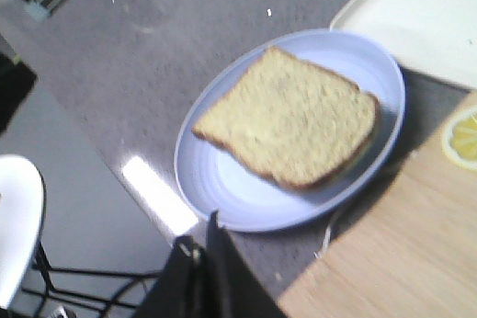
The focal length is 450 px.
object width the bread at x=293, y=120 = 10.3 cm
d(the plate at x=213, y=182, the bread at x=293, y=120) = 10.6 cm
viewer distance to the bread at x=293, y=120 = 36.0 cm
